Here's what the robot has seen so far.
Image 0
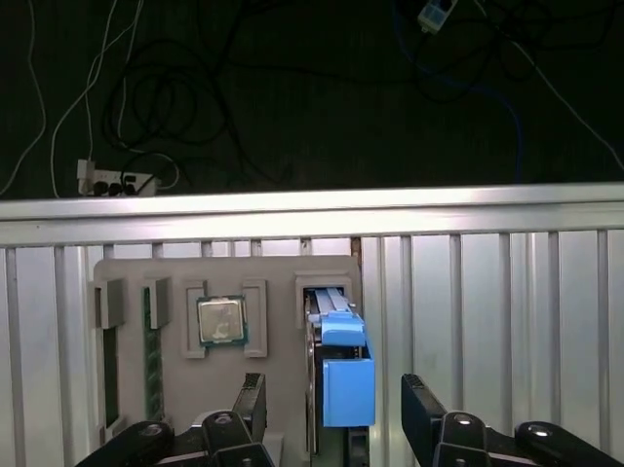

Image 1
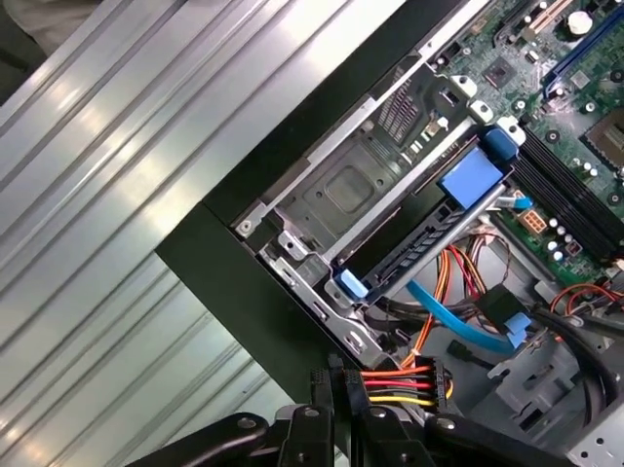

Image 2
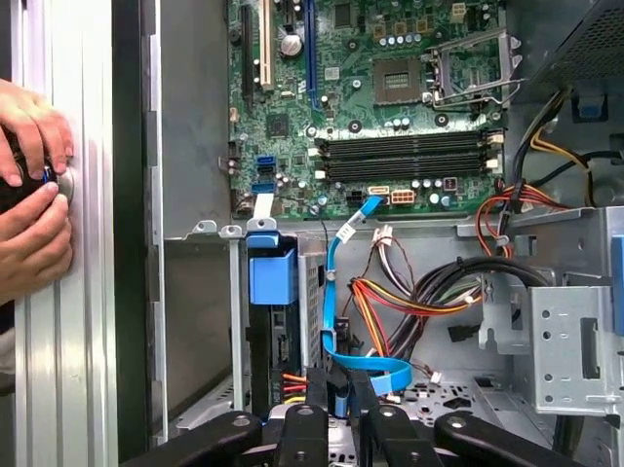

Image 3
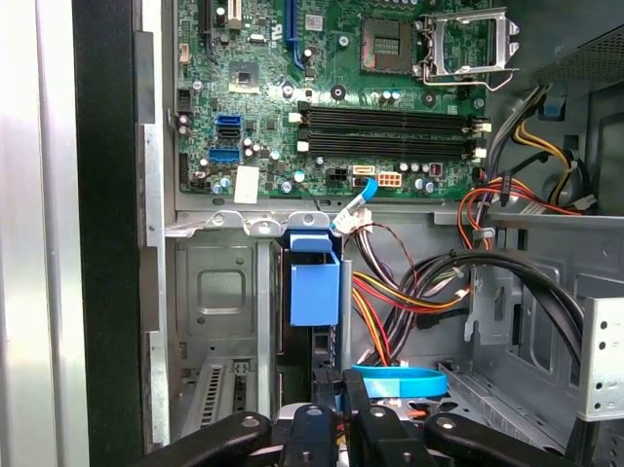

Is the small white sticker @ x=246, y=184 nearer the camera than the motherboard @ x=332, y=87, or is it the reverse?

small white sticker

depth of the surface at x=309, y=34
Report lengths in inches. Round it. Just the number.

11

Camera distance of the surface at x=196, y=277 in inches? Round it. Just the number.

12

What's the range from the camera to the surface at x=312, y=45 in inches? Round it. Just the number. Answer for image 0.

44

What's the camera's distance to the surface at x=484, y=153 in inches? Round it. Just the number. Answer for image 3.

12

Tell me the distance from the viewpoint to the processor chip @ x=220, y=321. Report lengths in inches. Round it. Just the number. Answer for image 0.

11

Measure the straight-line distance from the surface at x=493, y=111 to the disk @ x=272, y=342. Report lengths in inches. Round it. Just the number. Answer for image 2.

10

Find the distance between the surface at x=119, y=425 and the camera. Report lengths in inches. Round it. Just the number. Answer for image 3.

5

